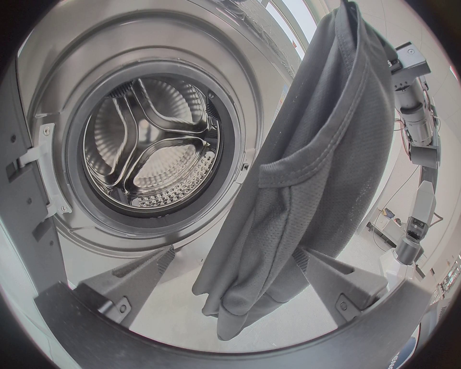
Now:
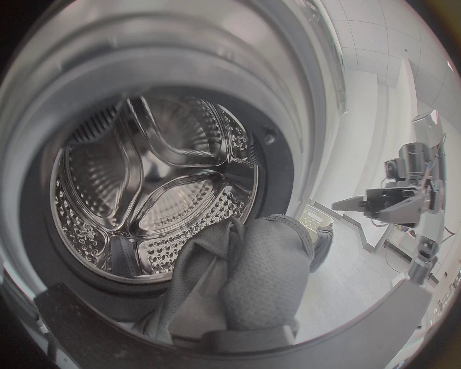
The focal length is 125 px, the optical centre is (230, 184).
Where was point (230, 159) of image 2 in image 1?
[209, 128]
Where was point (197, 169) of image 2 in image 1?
[182, 134]
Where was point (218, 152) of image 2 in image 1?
[199, 122]
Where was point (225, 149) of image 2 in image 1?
[206, 120]
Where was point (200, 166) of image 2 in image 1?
[185, 132]
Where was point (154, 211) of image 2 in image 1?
[146, 168]
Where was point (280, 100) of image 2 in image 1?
[207, 74]
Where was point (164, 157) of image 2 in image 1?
[155, 122]
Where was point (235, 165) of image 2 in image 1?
[213, 131]
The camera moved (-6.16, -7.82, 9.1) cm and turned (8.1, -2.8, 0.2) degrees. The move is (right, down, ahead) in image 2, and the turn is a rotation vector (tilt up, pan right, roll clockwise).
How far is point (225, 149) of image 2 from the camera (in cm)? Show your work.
Same point in image 1: (206, 120)
Lens distortion: too large to triangulate
Estimated depth ≈ 42.3 cm
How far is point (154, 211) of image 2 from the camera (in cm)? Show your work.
Same point in image 1: (146, 168)
Lens distortion: too large to triangulate
Estimated depth ≈ 34.7 cm
